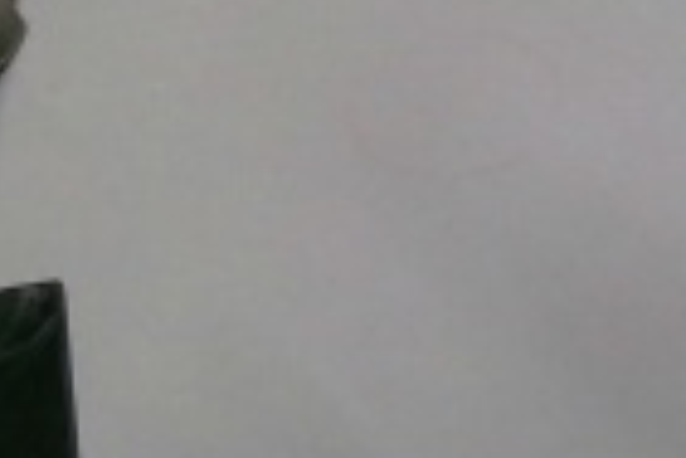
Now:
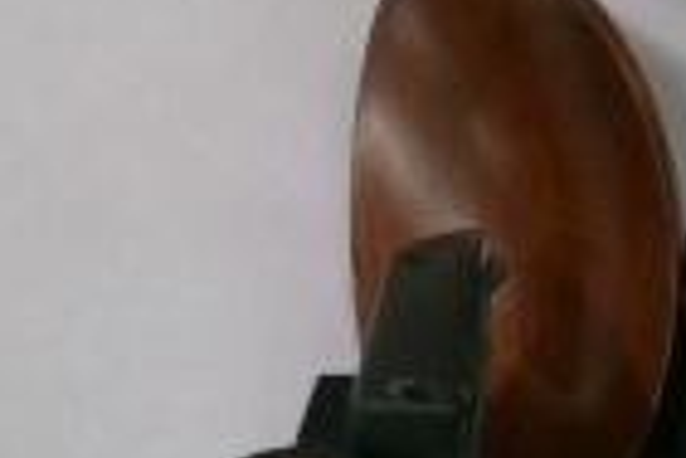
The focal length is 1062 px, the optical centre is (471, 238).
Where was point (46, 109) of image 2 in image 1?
out of view
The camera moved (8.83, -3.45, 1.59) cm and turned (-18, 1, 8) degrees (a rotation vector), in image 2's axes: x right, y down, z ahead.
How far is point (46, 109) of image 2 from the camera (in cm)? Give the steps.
Same point in image 1: out of view, so can't triangulate
Depth by eye ≈ 13.8 cm
